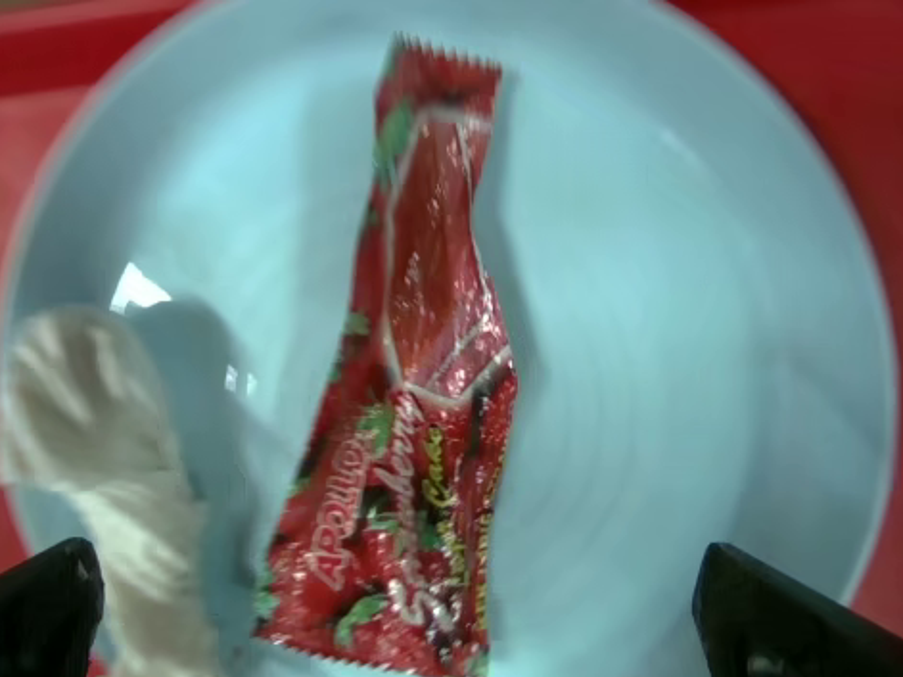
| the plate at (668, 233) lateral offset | 55mm to the right. |
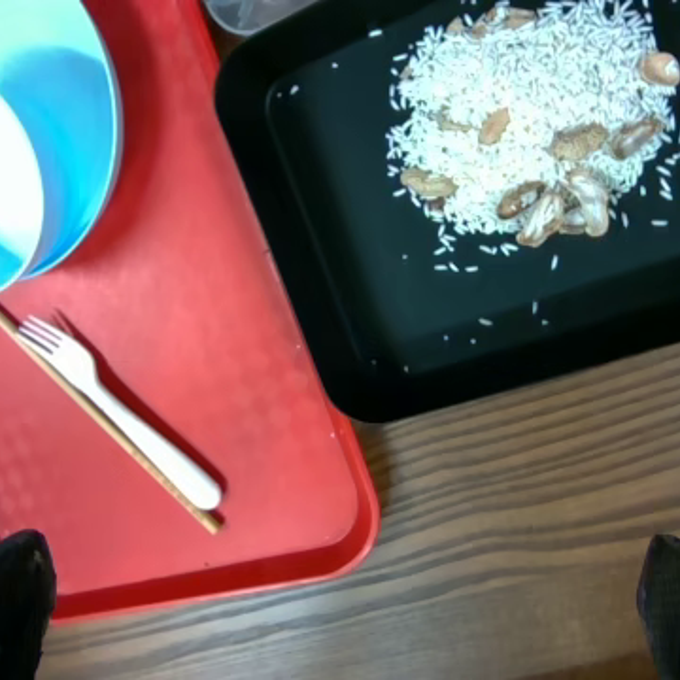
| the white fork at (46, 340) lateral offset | 185mm to the left. |
